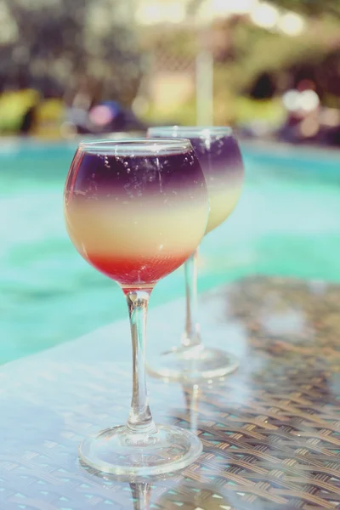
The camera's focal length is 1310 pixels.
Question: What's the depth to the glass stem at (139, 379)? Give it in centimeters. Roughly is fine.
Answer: ~80 cm

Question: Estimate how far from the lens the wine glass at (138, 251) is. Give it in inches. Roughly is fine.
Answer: ~30 in

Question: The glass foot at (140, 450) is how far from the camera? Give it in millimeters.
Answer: ~784 mm

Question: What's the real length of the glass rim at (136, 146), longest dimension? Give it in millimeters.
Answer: ~66 mm

